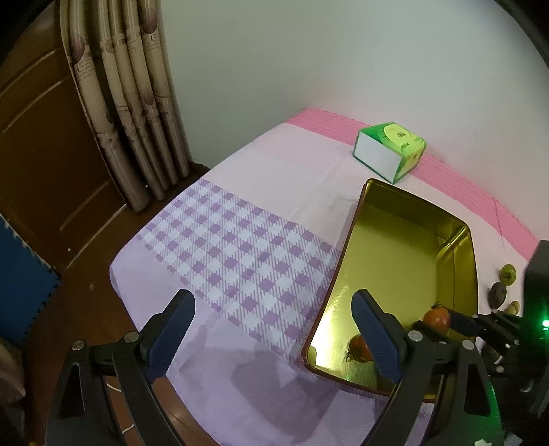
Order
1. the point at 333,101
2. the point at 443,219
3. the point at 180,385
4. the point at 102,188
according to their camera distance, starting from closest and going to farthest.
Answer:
the point at 180,385, the point at 443,219, the point at 333,101, the point at 102,188

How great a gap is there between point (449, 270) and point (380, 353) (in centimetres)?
24.9

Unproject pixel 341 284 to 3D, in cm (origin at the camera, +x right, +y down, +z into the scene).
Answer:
(7.2, 6.5, 21.4)

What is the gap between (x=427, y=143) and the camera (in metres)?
0.40

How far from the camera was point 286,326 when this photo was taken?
0.19m

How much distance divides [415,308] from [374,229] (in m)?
0.12

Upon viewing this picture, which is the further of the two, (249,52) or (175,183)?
(175,183)

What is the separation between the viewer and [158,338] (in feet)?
0.21

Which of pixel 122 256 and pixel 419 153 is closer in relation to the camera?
pixel 122 256

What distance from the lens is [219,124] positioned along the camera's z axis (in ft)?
2.57

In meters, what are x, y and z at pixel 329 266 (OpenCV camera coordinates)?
(0.062, 0.048, 0.231)

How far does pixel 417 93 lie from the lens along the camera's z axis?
33.6cm

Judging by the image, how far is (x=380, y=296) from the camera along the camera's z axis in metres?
0.20

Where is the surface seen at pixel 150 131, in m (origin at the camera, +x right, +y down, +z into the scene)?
(-0.569, -0.431, 0.800)

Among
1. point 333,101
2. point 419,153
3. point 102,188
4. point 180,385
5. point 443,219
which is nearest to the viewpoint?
point 180,385

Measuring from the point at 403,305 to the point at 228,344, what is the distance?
0.631ft

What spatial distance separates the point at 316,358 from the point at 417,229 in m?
0.23

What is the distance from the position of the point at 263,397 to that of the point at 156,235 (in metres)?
0.23

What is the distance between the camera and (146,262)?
0.23 m

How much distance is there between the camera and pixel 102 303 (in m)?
0.68

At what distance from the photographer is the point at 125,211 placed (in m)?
1.00

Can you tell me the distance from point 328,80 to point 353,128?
15.1 centimetres

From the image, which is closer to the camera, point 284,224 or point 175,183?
point 284,224
